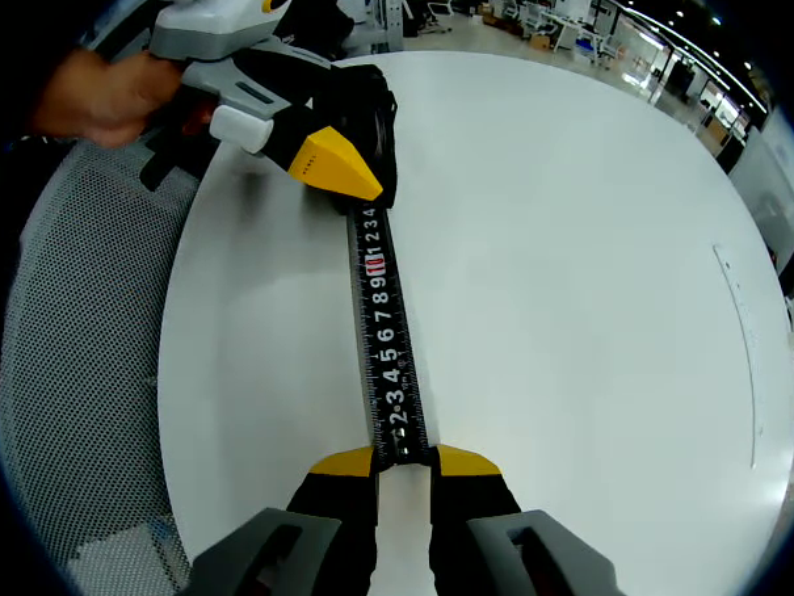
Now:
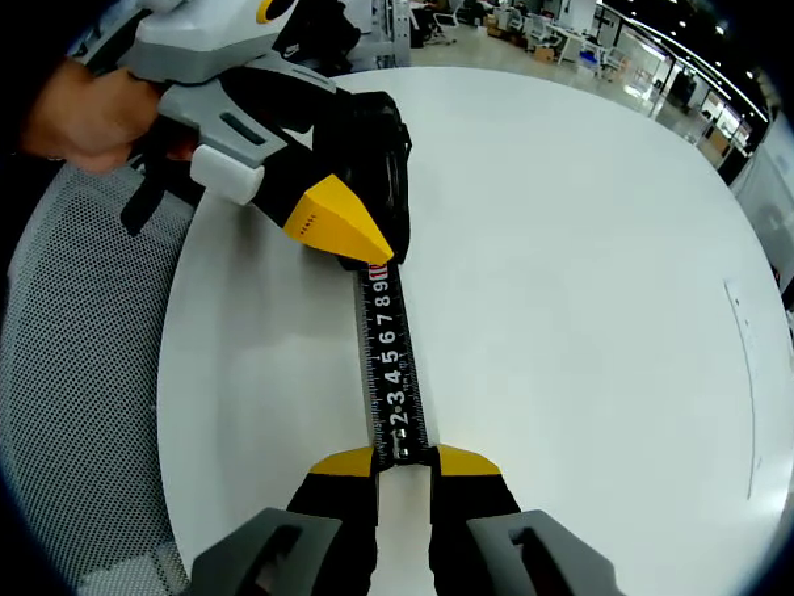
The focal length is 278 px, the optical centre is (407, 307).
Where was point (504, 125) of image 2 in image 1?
[492, 101]
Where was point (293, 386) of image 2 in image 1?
[288, 326]
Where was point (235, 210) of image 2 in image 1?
[239, 180]
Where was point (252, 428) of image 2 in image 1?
[247, 369]
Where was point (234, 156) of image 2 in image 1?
[248, 112]
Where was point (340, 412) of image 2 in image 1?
[332, 348]
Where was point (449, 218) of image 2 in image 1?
[437, 177]
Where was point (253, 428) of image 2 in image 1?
[249, 369]
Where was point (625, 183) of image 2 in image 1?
[611, 153]
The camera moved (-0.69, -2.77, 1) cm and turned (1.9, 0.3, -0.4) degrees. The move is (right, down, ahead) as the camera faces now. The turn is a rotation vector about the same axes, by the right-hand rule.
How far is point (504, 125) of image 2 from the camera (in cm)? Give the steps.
In image 1: (492, 101)
Lens distortion: too large to triangulate
Depth: about 22.2 cm
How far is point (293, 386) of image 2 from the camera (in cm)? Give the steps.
In image 1: (288, 326)
Lens distortion: too large to triangulate
Depth: about 13.7 cm
